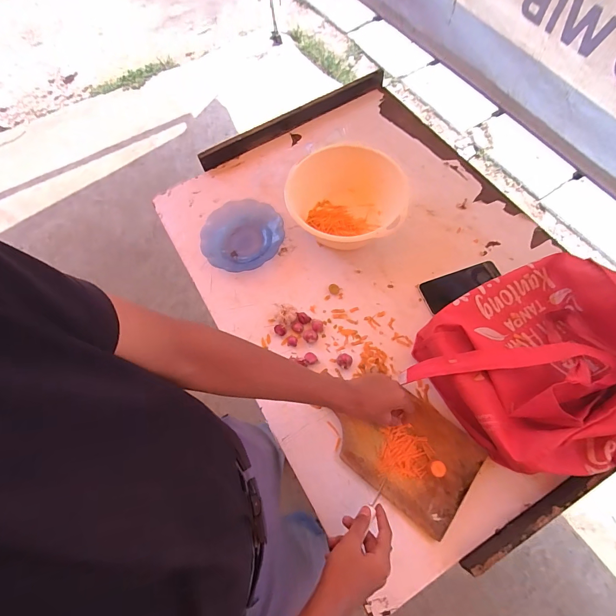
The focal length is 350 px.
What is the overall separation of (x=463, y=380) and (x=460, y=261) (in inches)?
12.57

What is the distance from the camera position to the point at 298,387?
1.428 ft

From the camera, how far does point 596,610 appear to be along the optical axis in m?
1.06

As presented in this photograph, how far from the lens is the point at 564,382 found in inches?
17.10

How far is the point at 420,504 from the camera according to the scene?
546 millimetres

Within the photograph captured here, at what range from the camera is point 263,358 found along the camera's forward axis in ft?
1.32

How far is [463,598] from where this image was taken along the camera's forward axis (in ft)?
3.38

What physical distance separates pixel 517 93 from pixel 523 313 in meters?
0.67

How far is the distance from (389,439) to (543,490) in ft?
0.82

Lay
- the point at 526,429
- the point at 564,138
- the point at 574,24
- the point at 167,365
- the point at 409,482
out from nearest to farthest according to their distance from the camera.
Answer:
1. the point at 167,365
2. the point at 526,429
3. the point at 409,482
4. the point at 574,24
5. the point at 564,138

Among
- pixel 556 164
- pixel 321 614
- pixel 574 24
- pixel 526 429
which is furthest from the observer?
pixel 556 164

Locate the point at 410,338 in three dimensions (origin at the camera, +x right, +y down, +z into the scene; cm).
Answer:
(19.9, 5.8, 67.2)

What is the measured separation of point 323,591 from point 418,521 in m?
0.22

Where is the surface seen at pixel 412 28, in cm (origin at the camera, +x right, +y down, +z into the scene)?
(32.4, -86.6, 107.5)

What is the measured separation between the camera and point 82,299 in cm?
23.7

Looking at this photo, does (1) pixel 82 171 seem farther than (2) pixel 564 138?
Yes

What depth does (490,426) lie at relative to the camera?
47.5cm

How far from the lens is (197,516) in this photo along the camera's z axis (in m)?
0.27

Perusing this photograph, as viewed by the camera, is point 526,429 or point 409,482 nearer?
point 526,429

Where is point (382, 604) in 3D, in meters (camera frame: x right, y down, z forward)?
(0.109, 0.434, 0.507)

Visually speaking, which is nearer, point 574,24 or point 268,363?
point 268,363

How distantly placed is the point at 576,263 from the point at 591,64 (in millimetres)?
455

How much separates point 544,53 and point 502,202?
333 millimetres
